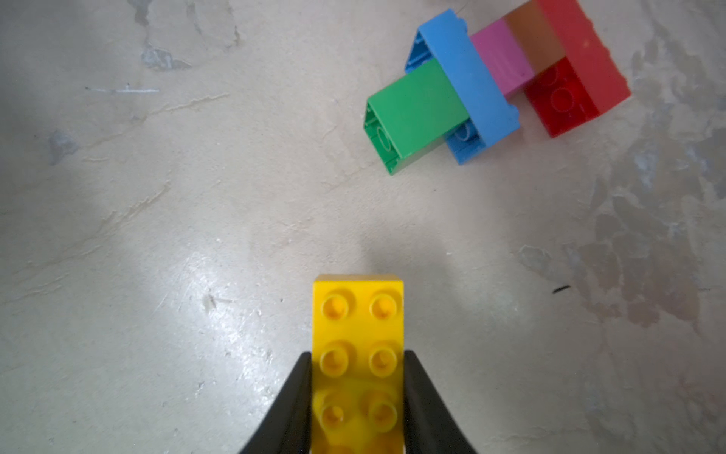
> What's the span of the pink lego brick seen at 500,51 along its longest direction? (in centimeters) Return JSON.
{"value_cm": 3.2}
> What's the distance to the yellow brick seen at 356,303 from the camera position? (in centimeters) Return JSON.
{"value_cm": 8.7}
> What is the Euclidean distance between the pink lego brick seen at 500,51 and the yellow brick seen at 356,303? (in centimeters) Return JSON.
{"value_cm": 13.1}
